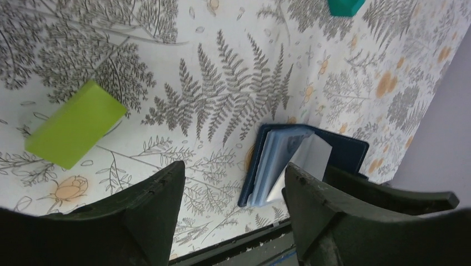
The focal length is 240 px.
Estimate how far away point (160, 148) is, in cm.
18.7
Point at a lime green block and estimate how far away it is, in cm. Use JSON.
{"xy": [68, 135], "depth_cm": 13.2}
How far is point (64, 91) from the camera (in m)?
0.134
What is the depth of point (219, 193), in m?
0.251
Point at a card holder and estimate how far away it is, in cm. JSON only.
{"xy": [349, 148], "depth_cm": 27.8}
